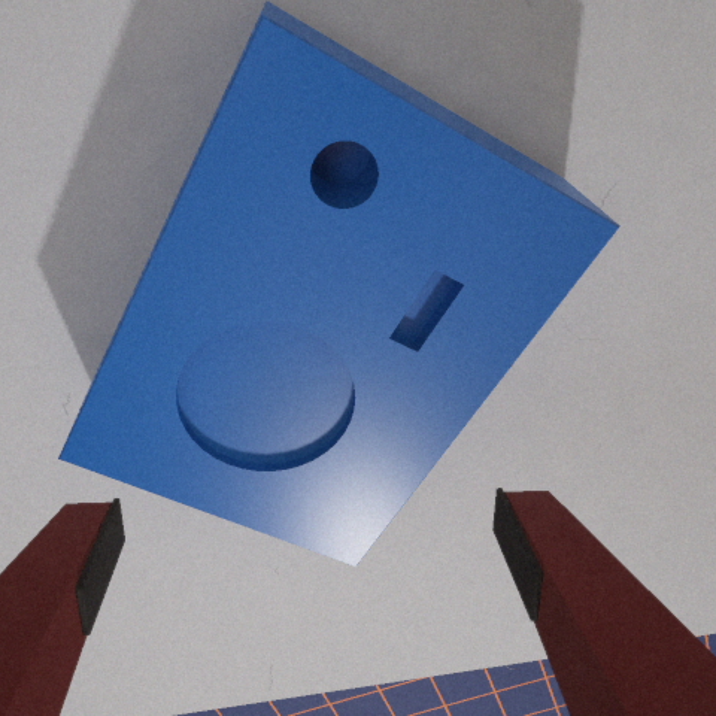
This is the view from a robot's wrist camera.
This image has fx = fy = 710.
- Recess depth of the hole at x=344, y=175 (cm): 2
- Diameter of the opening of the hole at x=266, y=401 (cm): 5
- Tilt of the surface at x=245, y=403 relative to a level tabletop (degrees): 0
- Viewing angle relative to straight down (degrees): 31
